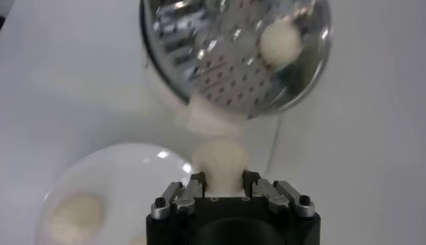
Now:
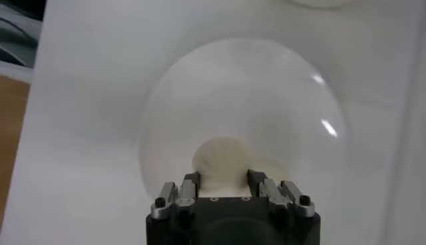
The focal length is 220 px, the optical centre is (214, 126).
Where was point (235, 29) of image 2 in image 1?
[138, 130]
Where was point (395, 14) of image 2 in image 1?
[259, 125]
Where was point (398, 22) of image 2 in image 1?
[261, 131]
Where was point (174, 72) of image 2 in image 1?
[80, 165]
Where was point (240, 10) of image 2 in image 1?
[144, 116]
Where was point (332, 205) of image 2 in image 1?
out of view
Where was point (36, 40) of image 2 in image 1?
out of view
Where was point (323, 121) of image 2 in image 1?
hidden
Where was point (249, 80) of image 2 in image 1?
[144, 171]
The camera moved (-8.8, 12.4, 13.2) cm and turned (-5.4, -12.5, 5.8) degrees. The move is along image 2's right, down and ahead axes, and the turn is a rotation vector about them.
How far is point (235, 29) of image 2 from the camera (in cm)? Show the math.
Match in image 1: (138, 130)
Lens distortion: small
With the camera's turn undone = (138, 130) rotated by (5.4, 12.5, -5.8) degrees = (188, 114)
Shift in y = 114 - 29 = 85 px
Pixels from centre = 114 - 126 = -12 px
Depth = (focal length * move down - pixels from centre * move ahead) / shift = (220 * 12.4 - (-12) * 13.2) / 85 = (2728 - (-158.4)) / 85 = 2886.4 / 85 = 34.0 cm
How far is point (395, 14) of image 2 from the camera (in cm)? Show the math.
Match in image 1: (259, 125)
Lens distortion: small
With the camera's turn undone = (259, 125) rotated by (5.4, 12.5, -5.8) degrees = (311, 96)
Shift in x = 311 - 395 = -84 px
Pixels from centre = 311 - 214 = 97 px
Depth = (focal length * move right - pixels from centre * move ahead) / shift = (220 * (-8.8) - 97 * 13.2) / (-84) = (-1936 - 1280.4) / (-84) = -3216.4 / (-84) = 38.3 cm
